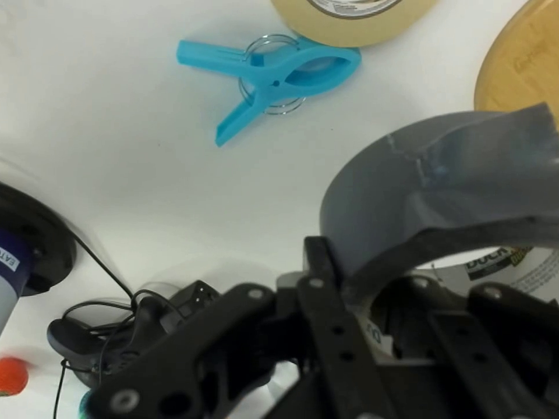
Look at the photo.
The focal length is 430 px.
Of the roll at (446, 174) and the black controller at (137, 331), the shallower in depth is the roll.
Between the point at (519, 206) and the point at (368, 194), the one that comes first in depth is the point at (519, 206).
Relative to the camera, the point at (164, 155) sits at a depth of 36.5 cm.
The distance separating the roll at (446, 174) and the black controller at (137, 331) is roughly 46.3 cm.
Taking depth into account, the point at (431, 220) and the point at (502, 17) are 25.5 cm apart.
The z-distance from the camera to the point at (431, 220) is 11.3 cm.
